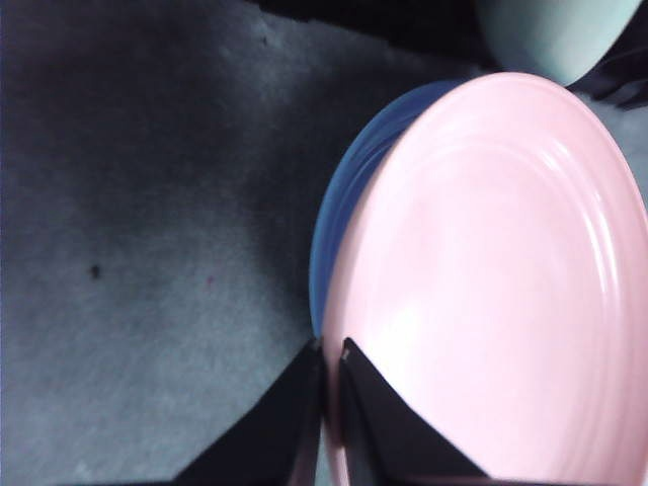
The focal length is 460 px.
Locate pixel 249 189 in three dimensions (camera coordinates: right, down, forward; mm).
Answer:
(-37, -24, 204)

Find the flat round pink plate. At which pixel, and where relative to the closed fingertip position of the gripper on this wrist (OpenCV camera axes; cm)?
[496,294], offset (7.1, -0.7, 7.9)

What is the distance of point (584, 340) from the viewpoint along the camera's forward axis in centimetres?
23.3

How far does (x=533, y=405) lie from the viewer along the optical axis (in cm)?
21.5

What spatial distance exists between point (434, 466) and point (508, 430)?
15.7 cm

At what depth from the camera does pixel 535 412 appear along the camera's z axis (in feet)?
0.708

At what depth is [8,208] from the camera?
0.160 meters

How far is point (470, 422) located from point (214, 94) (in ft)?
0.570

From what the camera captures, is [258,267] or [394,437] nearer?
[394,437]

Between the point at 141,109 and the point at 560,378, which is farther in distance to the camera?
the point at 560,378

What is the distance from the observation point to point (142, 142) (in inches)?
7.15

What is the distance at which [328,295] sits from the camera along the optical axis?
4.83 inches

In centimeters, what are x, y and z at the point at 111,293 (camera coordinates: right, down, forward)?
(-8.4, 1.9, 17.7)

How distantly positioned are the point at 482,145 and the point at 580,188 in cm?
6.7

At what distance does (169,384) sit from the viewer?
188 mm

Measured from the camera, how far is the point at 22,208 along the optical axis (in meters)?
0.162

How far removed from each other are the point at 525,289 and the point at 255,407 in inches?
6.43
